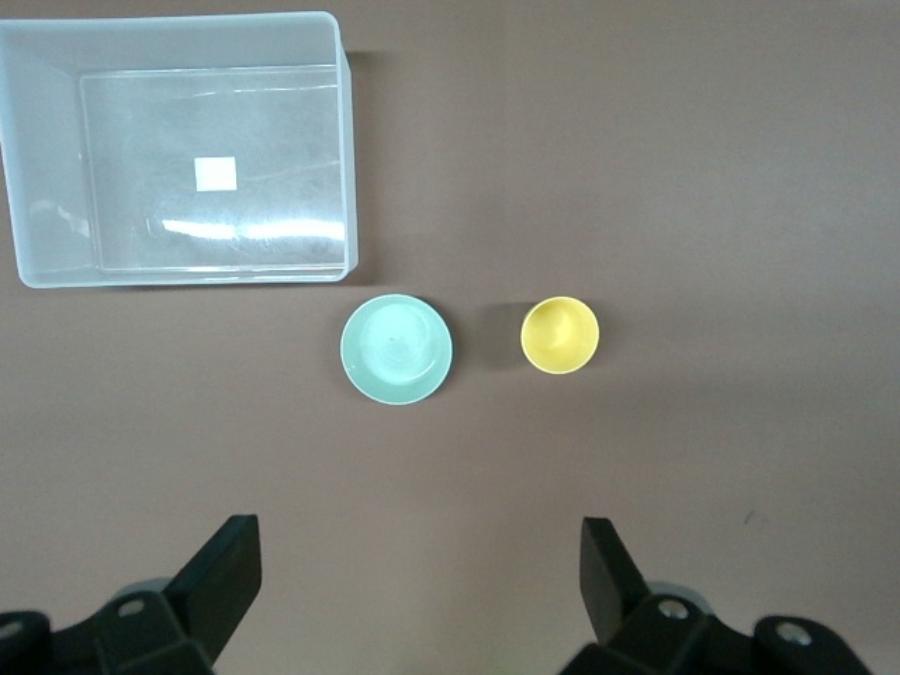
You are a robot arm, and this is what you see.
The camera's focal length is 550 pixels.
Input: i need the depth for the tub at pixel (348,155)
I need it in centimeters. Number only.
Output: 53.0
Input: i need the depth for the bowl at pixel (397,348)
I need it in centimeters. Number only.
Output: 62.4
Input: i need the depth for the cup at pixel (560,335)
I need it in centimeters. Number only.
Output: 60.0
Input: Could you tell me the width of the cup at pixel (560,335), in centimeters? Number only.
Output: 8.3
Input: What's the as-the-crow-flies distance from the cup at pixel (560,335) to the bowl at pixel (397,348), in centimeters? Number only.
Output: 18.4
